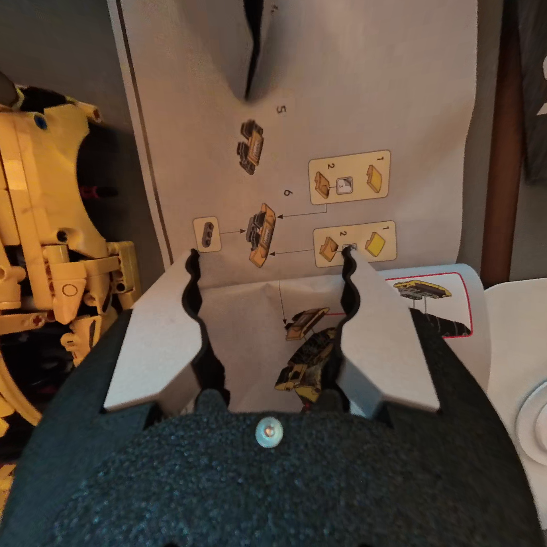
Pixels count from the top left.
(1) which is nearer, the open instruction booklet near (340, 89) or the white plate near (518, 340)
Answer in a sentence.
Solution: Out of the open instruction booklet near (340, 89) and the white plate near (518, 340), closest to the camera is the open instruction booklet.
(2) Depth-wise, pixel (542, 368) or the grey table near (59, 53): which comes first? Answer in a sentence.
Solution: Looking at pixel (542, 368) and the grey table near (59, 53), the camera sits closer to the grey table near (59, 53).
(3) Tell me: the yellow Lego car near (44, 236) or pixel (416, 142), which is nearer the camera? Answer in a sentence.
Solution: In the depth comparison of the yellow Lego car near (44, 236) and pixel (416, 142), the closer one is the yellow Lego car near (44, 236).
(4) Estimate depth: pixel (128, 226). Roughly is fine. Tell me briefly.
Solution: The distance between the lens and pixel (128, 226) is 6 inches.
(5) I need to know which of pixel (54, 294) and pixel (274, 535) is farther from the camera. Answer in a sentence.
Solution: Seen from the camera, of pixel (54, 294) and pixel (274, 535) the further one is pixel (54, 294).
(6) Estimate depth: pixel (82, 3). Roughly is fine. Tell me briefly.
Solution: Pixel (82, 3) sits 5 inches from the camera.
